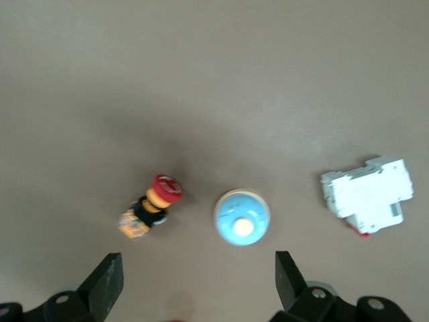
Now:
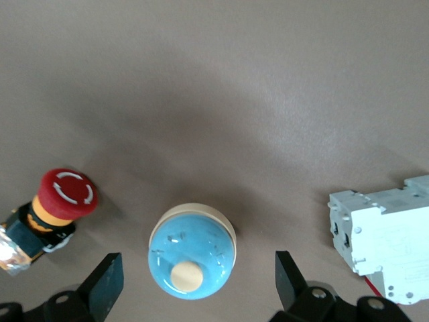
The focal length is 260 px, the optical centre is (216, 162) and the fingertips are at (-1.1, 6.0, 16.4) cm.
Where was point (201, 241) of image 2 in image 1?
[248, 208]
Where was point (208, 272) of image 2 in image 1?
[255, 224]
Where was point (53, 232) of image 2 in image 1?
[159, 212]
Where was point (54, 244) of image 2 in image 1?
[159, 220]
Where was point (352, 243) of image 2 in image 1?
[335, 199]
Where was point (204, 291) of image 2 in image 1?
[254, 236]
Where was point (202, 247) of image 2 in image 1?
[249, 211]
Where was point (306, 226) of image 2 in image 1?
[310, 196]
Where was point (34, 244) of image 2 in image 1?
[148, 220]
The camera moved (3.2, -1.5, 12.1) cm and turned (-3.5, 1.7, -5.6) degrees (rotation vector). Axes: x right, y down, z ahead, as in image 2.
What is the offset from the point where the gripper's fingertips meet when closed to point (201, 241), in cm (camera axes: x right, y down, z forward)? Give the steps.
In image 1: (248, 208)
Lens distortion: small
Without the rotation = (248, 208) rotated by (3.5, -1.7, 5.6) degrees = (236, 194)
Shift in y = 194 - 241 = -47 px
Pixels from centre = 194 - 162 = 32 px
Depth = (focal length * move down - pixels from centre * move ahead) / shift = (260 * (-1.5) - 32 * 12.1) / (-47) = (-390 - 387.2) / (-47) = -777.2 / (-47) = 16.5 cm
Right of the camera = (x - centre x) * depth / focal length = (201 - 216) * 16.5 / 260 = -1.0 cm
Down from the camera = (y - centre y) * depth / focal length = (241 - 162) * 16.5 / 260 = 5.0 cm
From the fingertips = (right, down, depth) - fingertips = (-1.0, 5.0, 16.5) - (-1.1, 6.0, 16.4) = (0.1, -1.0, 0.1) cm
Between the fingers? yes
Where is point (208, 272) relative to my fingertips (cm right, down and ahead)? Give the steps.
In image 1: (255, 224)
Lens distortion: small
Without the rotation = (255, 224) rotated by (3.5, -1.7, 5.6) degrees = (241, 210)
Shift in y = 210 - 272 = -62 px
Pixels from centre = 210 - 162 = 48 px
Depth = (focal length * move down - pixels from centre * move ahead) / shift = (260 * (-1.5) - 48 * 12.1) / (-62) = (-390 - 580.8) / (-62) = -970.8 / (-62) = 15.7 cm
Right of the camera = (x - centre x) * depth / focal length = (208 - 216) * 15.7 / 260 = -0.5 cm
Down from the camera = (y - centre y) * depth / focal length = (272 - 162) * 15.7 / 260 = 6.6 cm
From the fingertips = (right, down, depth) - fingertips = (-0.5, 6.6, 15.7) - (-1.1, 6.0, 16.4) = (0.6, 0.6, -0.7) cm
Between the fingers? yes
